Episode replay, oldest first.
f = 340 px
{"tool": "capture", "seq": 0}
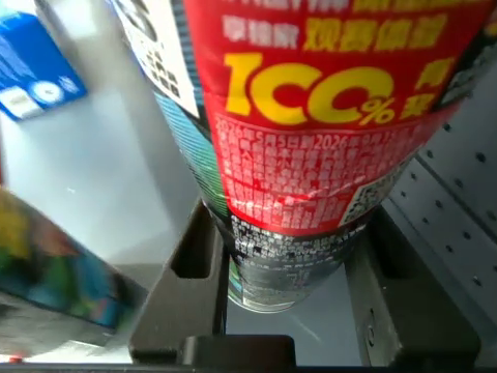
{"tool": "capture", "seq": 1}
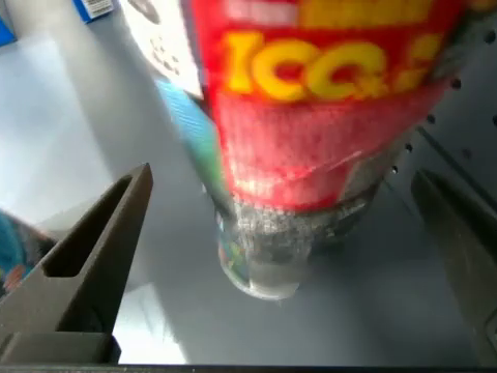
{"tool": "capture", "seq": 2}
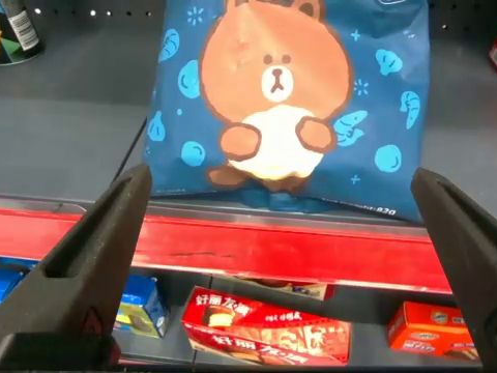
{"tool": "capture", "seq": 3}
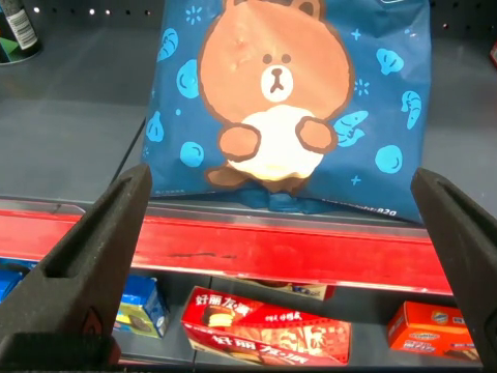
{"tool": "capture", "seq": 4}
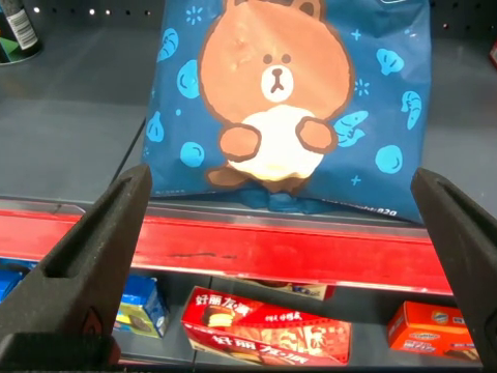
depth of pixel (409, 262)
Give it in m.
0.227
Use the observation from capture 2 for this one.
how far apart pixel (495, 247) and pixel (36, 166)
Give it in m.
0.307
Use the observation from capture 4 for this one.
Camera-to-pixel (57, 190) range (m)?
0.259
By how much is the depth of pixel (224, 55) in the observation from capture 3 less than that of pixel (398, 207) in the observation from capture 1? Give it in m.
0.050
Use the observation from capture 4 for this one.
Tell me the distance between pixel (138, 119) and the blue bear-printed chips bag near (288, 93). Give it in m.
0.179
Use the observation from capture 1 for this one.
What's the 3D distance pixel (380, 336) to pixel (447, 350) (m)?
0.039
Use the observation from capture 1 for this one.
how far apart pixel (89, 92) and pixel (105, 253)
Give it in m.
0.269
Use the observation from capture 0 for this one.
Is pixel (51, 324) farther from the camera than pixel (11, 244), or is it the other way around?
pixel (51, 324)
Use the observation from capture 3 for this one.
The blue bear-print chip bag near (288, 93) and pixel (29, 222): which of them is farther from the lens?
pixel (29, 222)
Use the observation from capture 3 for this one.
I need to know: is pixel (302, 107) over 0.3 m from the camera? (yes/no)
No.
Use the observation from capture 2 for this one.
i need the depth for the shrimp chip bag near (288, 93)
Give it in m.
0.189
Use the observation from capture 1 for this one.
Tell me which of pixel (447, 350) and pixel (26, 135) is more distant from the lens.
pixel (26, 135)
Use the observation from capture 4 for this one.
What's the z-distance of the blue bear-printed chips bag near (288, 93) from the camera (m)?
0.187
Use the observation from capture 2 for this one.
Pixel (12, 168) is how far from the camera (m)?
0.278
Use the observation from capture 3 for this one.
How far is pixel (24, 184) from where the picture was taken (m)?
0.263
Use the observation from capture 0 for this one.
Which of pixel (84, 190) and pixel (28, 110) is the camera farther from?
pixel (28, 110)
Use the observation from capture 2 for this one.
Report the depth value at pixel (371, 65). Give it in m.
0.196
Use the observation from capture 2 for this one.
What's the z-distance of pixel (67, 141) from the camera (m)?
0.299
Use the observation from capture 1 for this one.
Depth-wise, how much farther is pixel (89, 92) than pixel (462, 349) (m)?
0.116
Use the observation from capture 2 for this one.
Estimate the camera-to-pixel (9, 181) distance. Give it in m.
0.268
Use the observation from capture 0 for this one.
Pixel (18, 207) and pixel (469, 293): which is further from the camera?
pixel (469, 293)
